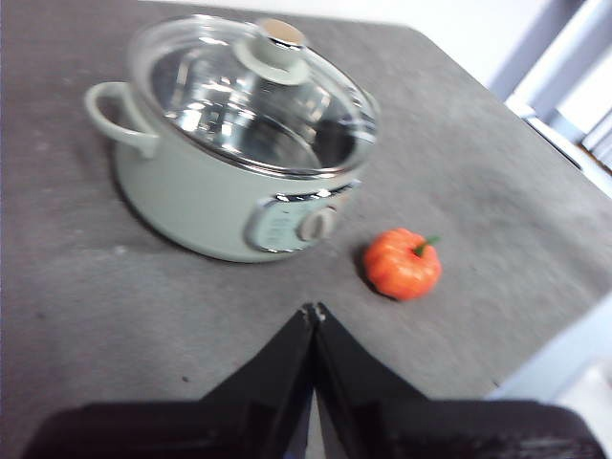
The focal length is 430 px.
Prompt: gripper-frame offset to the lid at (x=211, y=95) (cm)? Count left and down and forward as positive.
Response: [10.9, -4.4, 37.5]

Prompt: By how much should the gripper move forward to bring its tips level with the pot at (x=251, y=166) (cm)?
Response: 22.0

Prompt: State the lateral offset of the pot at (x=251, y=166) with respect to the gripper tips. Measure in cm. Positive means left.
Response: 4.8

